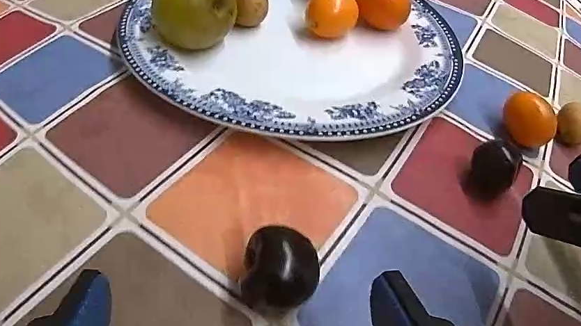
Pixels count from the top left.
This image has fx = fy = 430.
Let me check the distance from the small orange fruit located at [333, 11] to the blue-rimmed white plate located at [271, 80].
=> 2.5 in
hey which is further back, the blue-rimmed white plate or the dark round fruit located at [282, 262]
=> the blue-rimmed white plate
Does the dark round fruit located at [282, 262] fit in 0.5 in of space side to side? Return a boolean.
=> false
